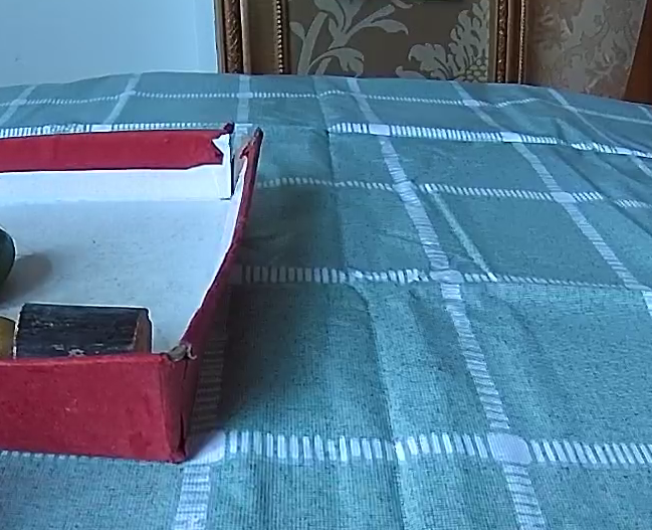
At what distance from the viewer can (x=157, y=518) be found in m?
0.178

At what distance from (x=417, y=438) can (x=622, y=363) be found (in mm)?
96

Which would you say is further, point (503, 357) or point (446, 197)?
point (446, 197)

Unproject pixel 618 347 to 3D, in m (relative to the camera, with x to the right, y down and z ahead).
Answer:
(0.112, 0.026, 0.269)

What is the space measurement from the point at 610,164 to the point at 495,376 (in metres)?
0.286

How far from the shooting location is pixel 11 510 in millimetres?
175

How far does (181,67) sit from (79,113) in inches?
16.07

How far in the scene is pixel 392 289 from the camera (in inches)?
11.57

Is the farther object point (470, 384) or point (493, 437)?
point (470, 384)

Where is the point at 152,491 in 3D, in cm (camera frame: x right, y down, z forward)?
(-4.5, 5.9, 18.6)

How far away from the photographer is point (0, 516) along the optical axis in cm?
17.3

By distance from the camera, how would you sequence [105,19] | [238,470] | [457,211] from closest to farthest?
[238,470] → [457,211] → [105,19]

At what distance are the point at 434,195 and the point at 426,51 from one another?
0.594 m

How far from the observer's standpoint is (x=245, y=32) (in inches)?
32.99

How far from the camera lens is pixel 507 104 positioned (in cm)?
58.8

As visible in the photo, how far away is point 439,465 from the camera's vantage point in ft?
0.663

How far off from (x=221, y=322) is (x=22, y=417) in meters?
0.092

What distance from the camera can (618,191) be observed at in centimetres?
42.5

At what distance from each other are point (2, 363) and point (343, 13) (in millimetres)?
780

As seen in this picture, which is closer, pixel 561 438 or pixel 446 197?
pixel 561 438

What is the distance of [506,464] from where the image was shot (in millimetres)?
205

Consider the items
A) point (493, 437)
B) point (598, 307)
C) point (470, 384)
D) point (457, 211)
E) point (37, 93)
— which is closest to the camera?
point (493, 437)

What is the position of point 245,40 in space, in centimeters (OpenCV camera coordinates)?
(-8.2, -26.0, 84.3)
